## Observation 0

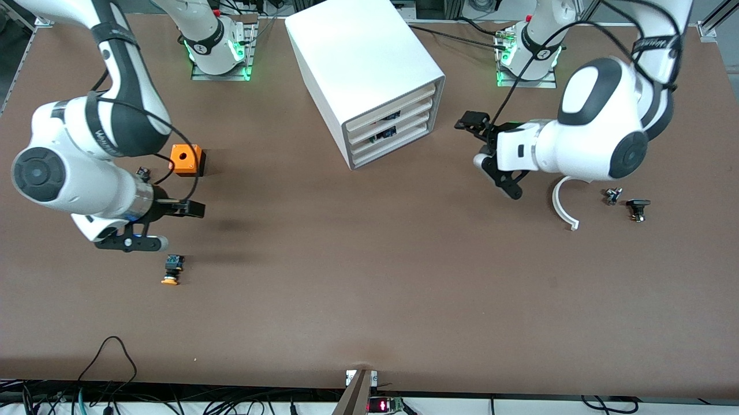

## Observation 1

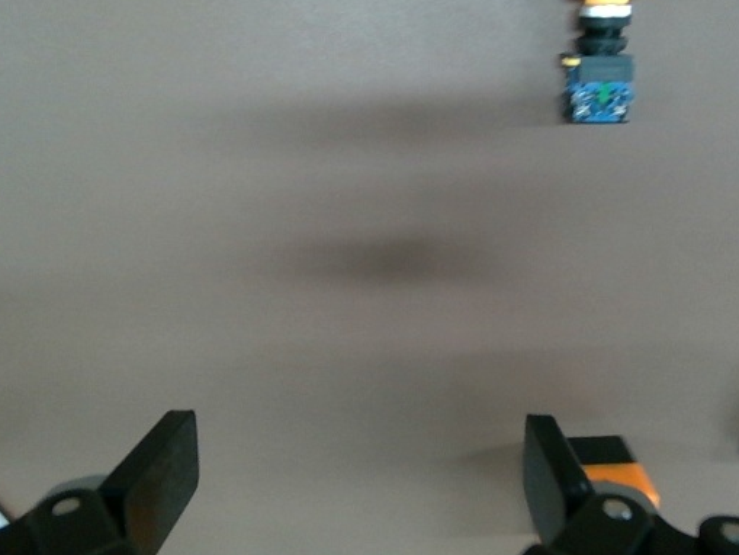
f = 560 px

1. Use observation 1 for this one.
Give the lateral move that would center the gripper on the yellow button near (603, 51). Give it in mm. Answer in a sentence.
The TCP must translate sideways to align with the yellow button near (603, 51), by 130 mm to the right.
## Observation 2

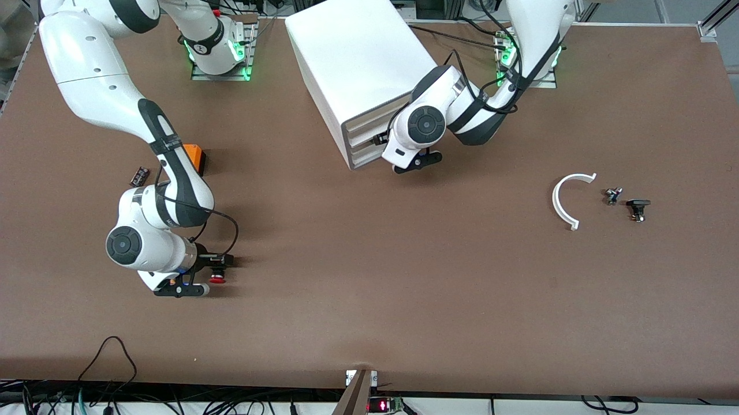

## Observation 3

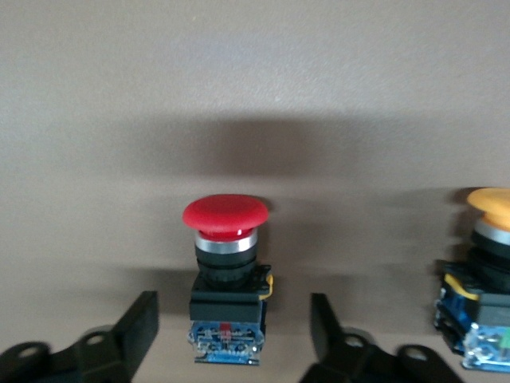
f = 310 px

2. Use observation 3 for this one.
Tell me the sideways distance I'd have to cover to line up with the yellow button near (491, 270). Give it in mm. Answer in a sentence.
The arm's lateral step to align the jaws with the yellow button near (491, 270) is 114 mm to the right.
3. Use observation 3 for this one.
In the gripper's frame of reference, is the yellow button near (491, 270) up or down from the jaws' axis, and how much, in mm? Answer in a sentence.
In the gripper's frame, the yellow button near (491, 270) sits relative to its pointing line, up or down, at 29 mm up.
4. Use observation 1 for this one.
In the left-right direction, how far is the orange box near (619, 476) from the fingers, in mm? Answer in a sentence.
To be in line with the orange box near (619, 476), the fingertips should slide 166 mm to the right.
